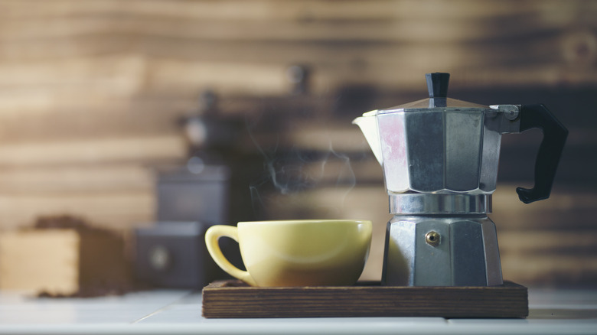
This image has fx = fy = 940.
- What's the range from the camera to the wooden tray at [363, 300]?
- around 68.8 cm
- Please tell me the depth of the yellow ceramic cup at [295, 252] as seen from the camera.
- around 70.6 cm
- Tell me: the octagonal metal body at [440, 149] or the blurred coffee grinder at [190, 205], which is nearer the camera?
- the octagonal metal body
- For a two-finger grasp, how wide is the stainless steel moka pot at [451, 183]?
- around 15.9 cm
- What's the end-to-end length of the octagonal metal body at [440, 149]?
- around 9.1 cm
- Compare the real-world size of the yellow ceramic cup at [295, 252] and the blurred coffee grinder at [190, 205]. Which is larger?
- the blurred coffee grinder
- How long is the cup rim at [306, 222] from one end to the other?
- around 10.0 cm
